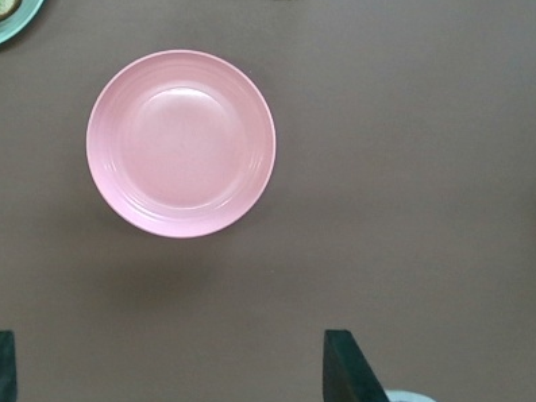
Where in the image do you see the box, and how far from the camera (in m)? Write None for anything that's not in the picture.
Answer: None
After a 0.2 meters push forward along its pointing axis, is the end effector still shy of the pink plate seen at [182, 143]? True or false? Write None for anything that's not in the picture.
Answer: True
